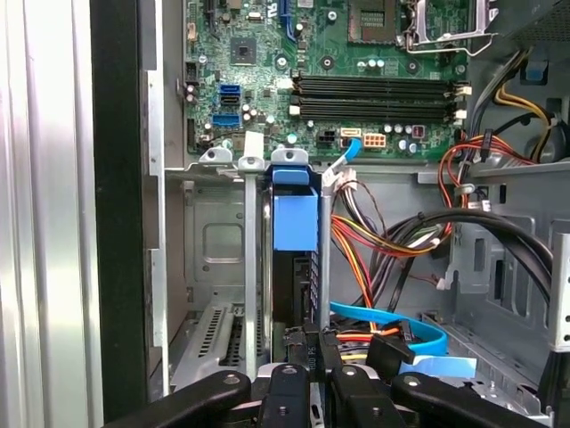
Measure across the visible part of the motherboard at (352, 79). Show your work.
Real size ≈ 24.2 cm
Edge pixels: (185, 78), (465, 80)
Size in the image = √((465 - 185)² + (80 - 78)²) = 280 px
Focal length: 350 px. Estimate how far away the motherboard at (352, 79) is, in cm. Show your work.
Depth = focal length × real size / size in the image = 350 × 24.2 / 280 = 30.2 cm
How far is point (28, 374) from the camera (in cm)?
32.2
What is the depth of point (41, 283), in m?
0.316
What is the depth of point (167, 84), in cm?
24.6
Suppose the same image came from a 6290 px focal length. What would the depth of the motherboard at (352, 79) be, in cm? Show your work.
Depth = focal length × real size / size in the image = 6290 × 24.2 / 280 = 543.6 cm
